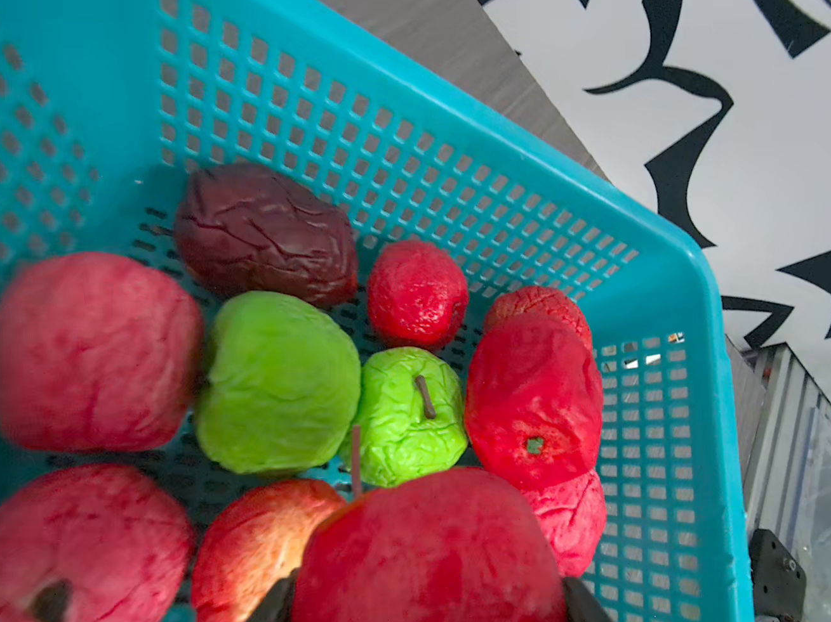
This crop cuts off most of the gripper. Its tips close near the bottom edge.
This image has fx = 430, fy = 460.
Can you confirm the jaws are lined up with the red apple at pixel [253, 544] to within 30 millimetres?
Nope.

Where does the green apple at pixel [283, 364] sit, left or right, with respect to the gripper?
Left.

I'm teleoperating. How do I nudge the gripper in its own frame to get to the teal basket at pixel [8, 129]?
Left: 134 millimetres / up: 90 millimetres / forward: 96 millimetres.

how far ahead along the gripper direction is the red apple at pixel [253, 544]
About 42 millimetres.

Can you tell how far the green apple at pixel [283, 364] is from the camera?
About 156 millimetres.

